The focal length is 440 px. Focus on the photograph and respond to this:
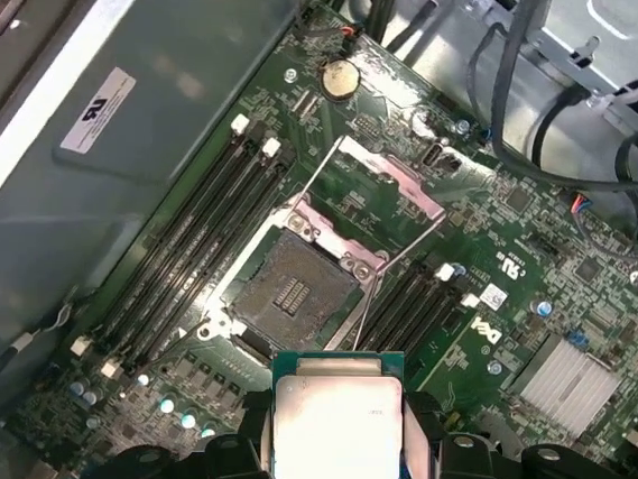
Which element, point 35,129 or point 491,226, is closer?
point 35,129

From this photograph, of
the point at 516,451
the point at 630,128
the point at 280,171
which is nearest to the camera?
the point at 516,451

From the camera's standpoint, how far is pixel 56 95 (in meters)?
0.103

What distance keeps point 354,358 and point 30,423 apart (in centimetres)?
22.2

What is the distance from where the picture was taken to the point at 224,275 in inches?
10.01

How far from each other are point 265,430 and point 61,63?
0.107m

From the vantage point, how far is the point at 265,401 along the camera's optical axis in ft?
0.452

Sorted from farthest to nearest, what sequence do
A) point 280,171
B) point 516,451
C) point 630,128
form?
point 630,128, point 280,171, point 516,451

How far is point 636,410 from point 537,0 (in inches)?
9.52

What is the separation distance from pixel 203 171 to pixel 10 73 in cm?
15.1

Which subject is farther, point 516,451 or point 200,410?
point 200,410

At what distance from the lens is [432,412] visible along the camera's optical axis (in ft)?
0.430

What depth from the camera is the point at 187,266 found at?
0.252 m

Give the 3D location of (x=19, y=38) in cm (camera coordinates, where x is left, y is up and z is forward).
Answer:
(6.9, 4.6, 10.0)

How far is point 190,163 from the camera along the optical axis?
25.2cm

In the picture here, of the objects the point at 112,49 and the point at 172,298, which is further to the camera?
the point at 172,298

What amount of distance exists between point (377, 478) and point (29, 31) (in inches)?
6.31

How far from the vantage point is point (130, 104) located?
6.08 inches

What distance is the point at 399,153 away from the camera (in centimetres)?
25.5

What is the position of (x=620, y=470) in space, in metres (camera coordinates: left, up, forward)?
(-0.183, -0.140, 0.268)

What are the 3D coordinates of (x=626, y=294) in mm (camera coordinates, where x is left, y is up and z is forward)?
(-183, -33, 263)

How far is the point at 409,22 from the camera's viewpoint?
0.877 ft

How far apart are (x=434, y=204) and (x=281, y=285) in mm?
98
